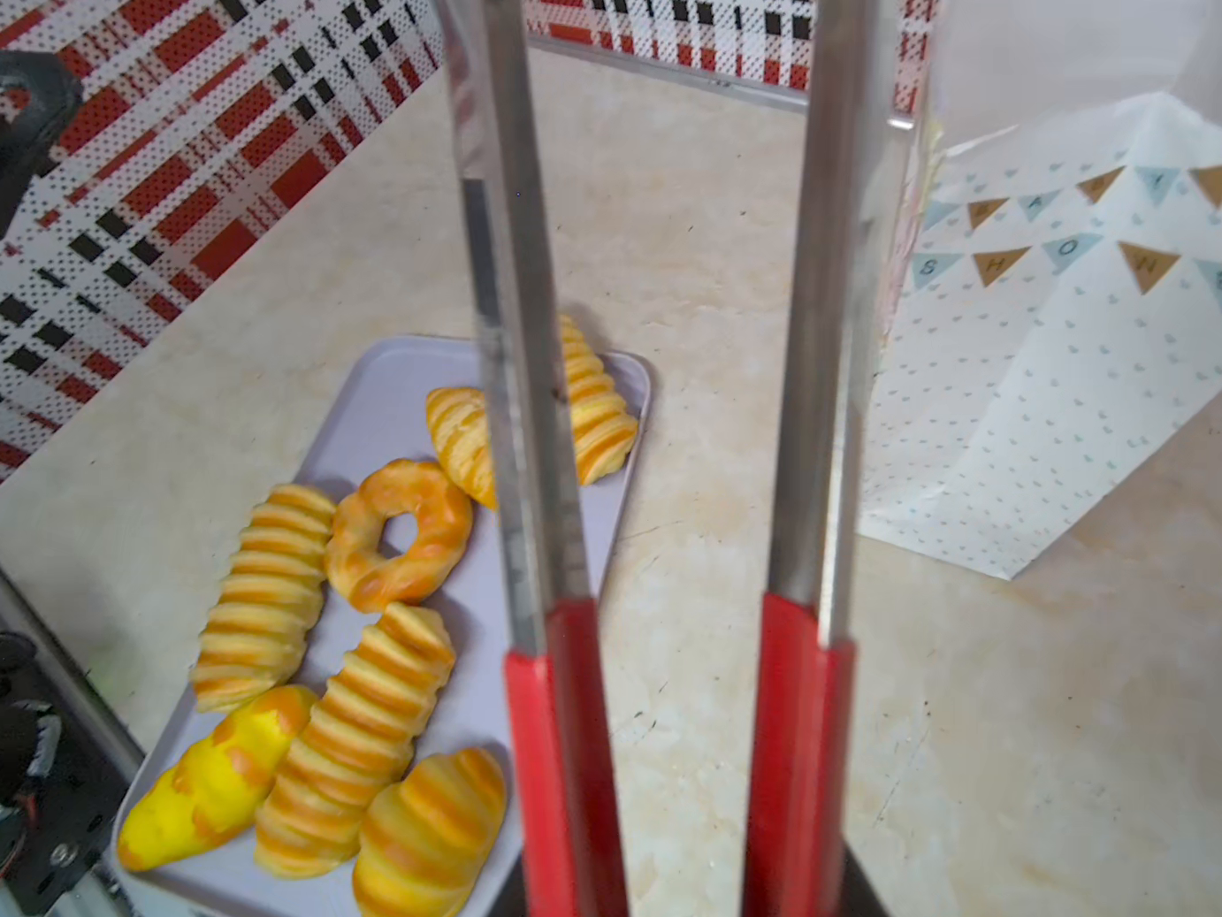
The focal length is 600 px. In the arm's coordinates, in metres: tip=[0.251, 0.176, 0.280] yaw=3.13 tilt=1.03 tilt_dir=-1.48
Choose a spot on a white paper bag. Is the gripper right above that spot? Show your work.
White paper bag: at (1149, 188)
Going straight down, the gripper lands at: (755, 827)
Gap right in the image ≈ 0.122 m
Gap up in the image ≈ 0.125 m
Image right, in the arm's axes = (cos(yaw), sin(yaw)) = (cos(3.13), sin(3.13)) = (-1.000, 0.012)
Image up, in the arm's axes = (-sin(yaw), cos(yaw)) = (-0.012, -1.000)
Move = gap right · image right + gap up · image up = 0.122 · (-1.000, 0.012) + 0.125 · (-0.012, -1.000) = (-0.123, -0.124) m
New position = tip + move = (0.251, 0.176) + (-0.123, -0.124) = (0.128, 0.052) m
Length of the move = √((-0.123)² + (-0.124)²) = 0.175 m
Lined up (within 0.02 m)? 0.175 ≥ 0.02, so no
